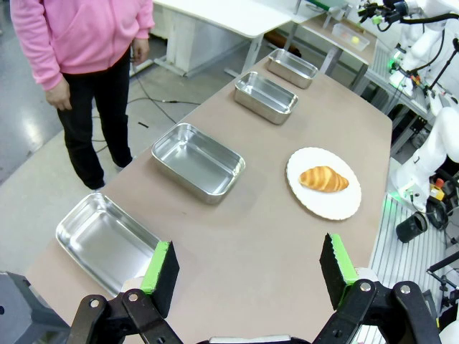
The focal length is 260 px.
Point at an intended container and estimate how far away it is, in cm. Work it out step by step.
Location: (196, 159)
Endpoints: (163, 136), (232, 186)
Apparent span = √((232 - 163)² + (186 - 136)²) = 85 px
True span ≈ 18.6 cm
Depth = focal length × true span / apparent span = 260 × 18.6 / 85 = 56.9 cm
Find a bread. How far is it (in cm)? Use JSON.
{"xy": [323, 178], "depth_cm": 61.1}
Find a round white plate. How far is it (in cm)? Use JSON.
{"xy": [326, 210], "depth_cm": 59.7}
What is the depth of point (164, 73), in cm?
218.3
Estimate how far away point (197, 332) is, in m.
0.393
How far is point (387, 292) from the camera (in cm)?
8.9
